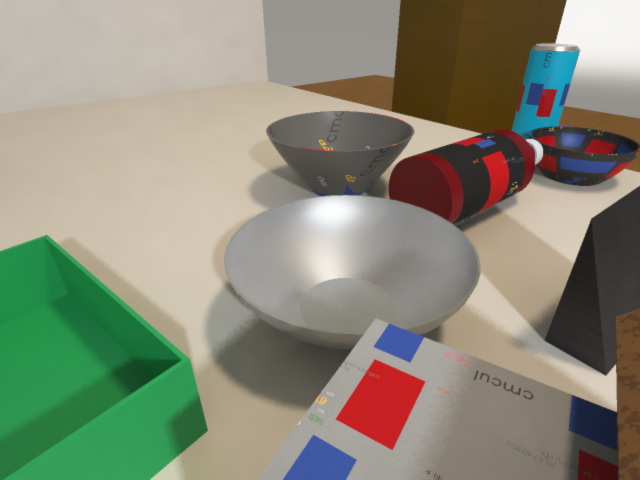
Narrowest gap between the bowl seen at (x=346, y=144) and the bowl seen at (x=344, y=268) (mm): 56
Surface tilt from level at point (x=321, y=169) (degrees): 57
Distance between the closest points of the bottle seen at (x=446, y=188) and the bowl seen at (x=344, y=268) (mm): 42
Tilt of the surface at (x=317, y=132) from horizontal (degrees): 57
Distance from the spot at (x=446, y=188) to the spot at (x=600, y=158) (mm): 213
